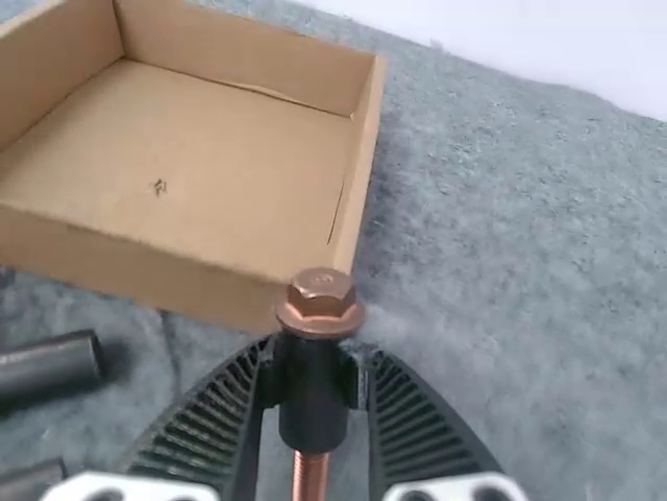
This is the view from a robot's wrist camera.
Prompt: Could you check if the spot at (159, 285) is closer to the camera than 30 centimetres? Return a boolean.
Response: true

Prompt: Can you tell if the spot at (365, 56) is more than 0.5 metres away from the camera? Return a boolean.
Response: false

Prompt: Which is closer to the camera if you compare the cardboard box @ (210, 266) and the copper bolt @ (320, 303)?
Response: copper bolt

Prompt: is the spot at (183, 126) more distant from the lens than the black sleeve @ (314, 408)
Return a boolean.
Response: true

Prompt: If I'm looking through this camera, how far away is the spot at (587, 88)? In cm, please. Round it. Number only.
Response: 36

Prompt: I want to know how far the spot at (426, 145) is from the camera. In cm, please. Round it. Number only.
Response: 27

